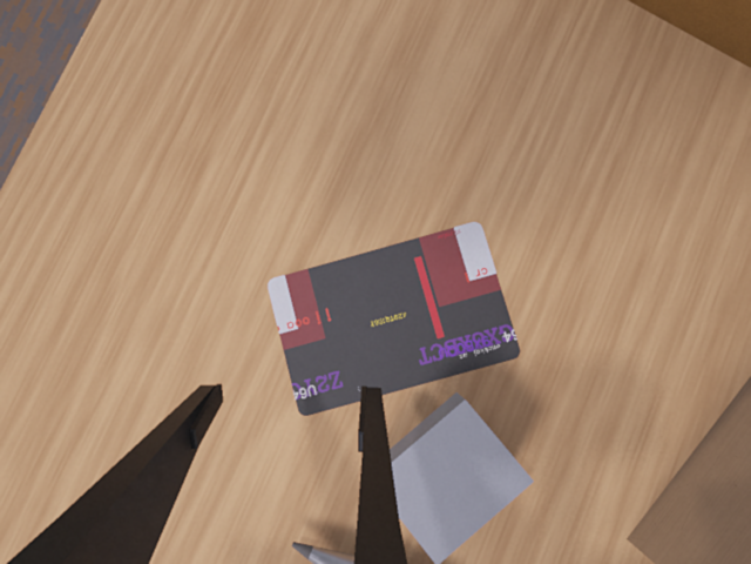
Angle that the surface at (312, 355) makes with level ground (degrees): 0°
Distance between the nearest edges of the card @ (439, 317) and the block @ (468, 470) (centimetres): 0.6 cm
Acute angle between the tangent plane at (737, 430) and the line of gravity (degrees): 0°
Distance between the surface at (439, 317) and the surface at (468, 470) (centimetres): 5.6 cm
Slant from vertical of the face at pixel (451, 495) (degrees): 90°
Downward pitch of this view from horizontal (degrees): 82°
